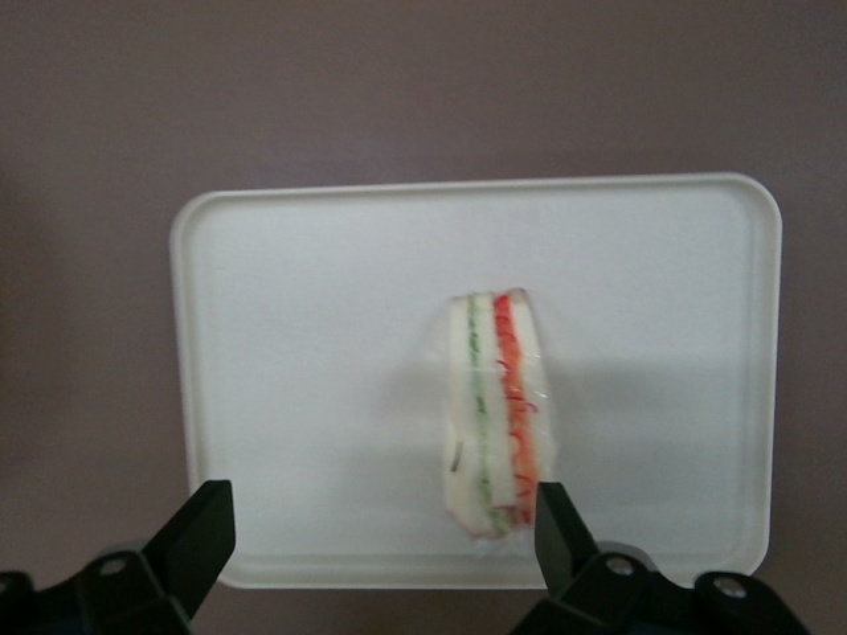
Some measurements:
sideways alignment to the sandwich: Right by 2.0 in
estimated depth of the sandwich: 11.2 in
